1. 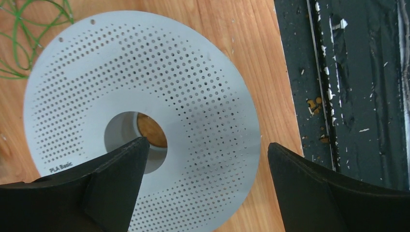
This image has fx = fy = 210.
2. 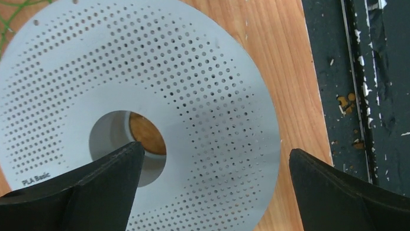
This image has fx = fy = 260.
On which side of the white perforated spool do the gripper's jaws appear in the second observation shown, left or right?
right
